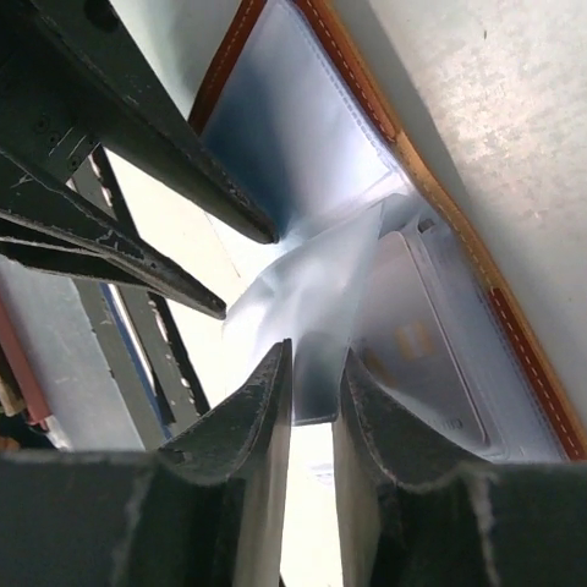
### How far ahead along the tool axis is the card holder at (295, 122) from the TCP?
2.1 inches

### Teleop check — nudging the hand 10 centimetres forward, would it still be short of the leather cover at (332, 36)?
No

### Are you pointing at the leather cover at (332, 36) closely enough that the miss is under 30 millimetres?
No

